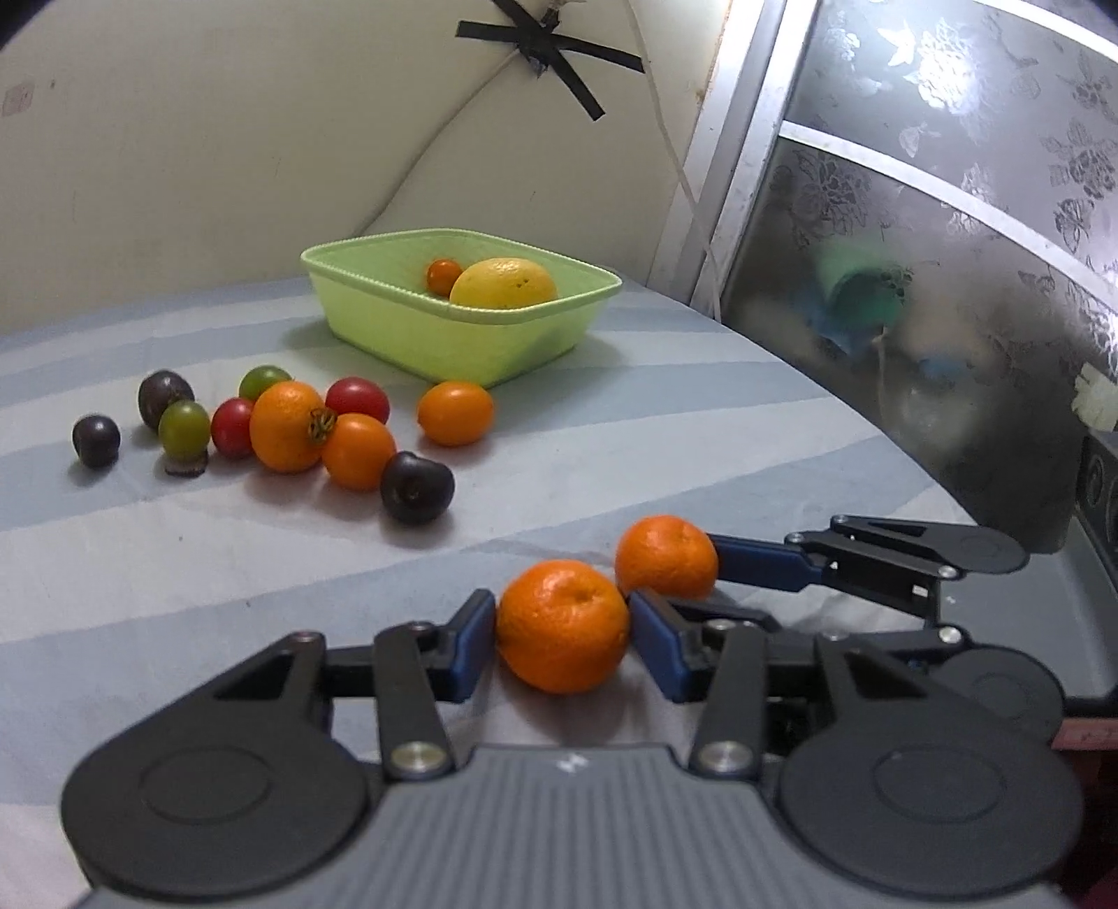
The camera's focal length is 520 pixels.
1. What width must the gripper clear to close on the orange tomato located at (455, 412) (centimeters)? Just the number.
3.4
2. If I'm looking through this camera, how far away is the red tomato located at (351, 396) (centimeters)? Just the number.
20.8
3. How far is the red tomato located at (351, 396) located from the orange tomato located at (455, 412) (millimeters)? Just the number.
47
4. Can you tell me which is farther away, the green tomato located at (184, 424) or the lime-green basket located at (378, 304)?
lime-green basket
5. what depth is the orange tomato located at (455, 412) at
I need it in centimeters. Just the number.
22.1
